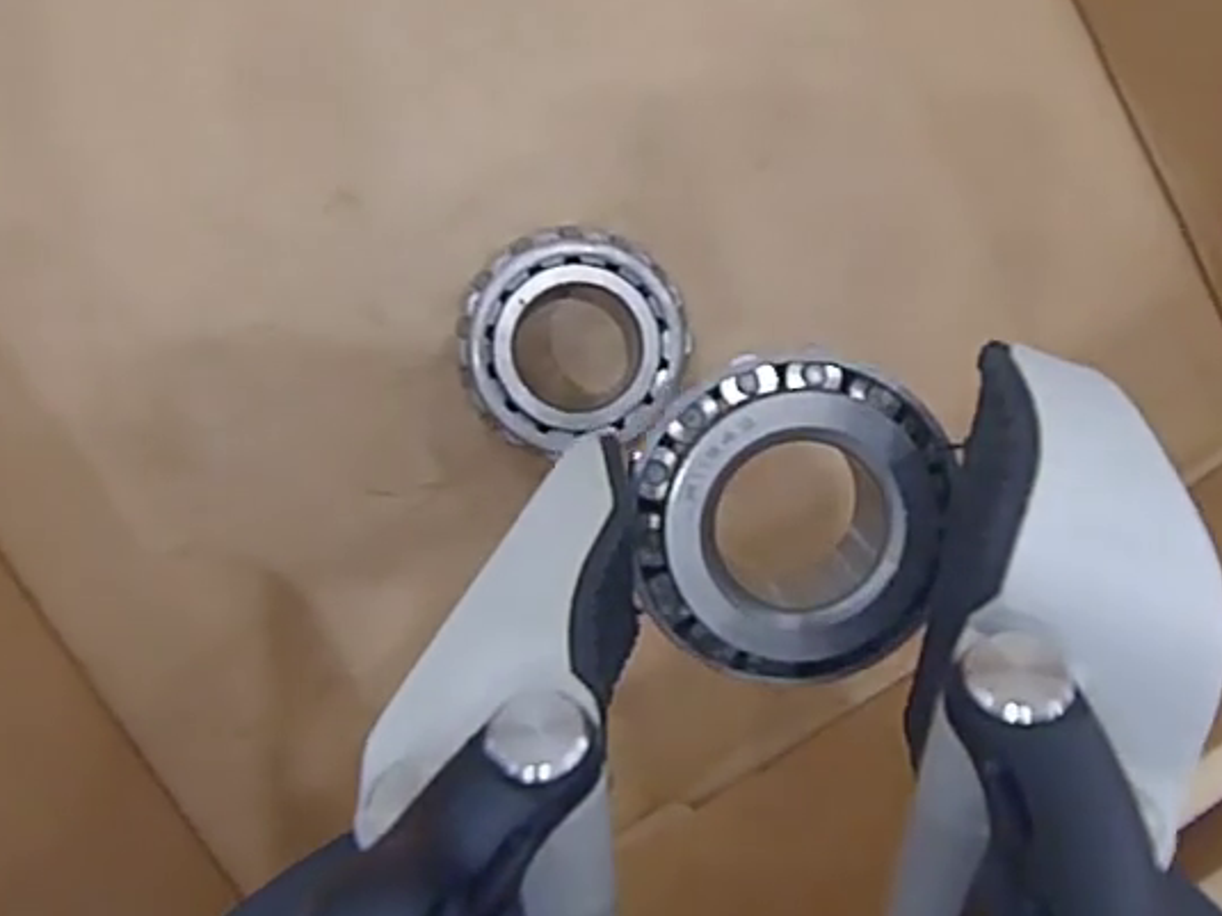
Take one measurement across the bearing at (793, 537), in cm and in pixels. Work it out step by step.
True span ≈ 3.6 cm
Endpoints: (793, 359), (793, 681)
Apparent span = 681 - 359 = 322 px
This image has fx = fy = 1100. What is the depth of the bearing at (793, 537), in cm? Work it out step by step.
Depth = focal length × true span / apparent span = 1100 × 3.6 / 322 = 12.3 cm
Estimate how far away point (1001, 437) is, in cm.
10.7
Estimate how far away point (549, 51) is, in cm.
17.4
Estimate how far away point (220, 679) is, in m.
0.175
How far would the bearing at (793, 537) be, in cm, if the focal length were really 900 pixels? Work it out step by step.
Depth = focal length × true span / apparent span = 900 × 3.6 / 322 = 10.1 cm
